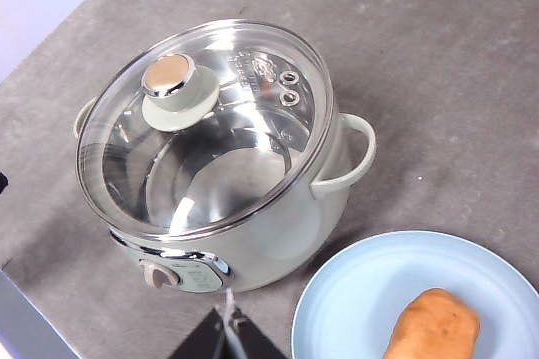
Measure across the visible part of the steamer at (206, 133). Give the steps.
Real size ≈ 25.5 cm
Opposite edges: (147, 51), (301, 264)
Size in pixels = √((301 - 147)² + (264 - 51)²) = 263 px
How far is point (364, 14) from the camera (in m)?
0.59
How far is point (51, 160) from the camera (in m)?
0.65
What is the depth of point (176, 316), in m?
0.47
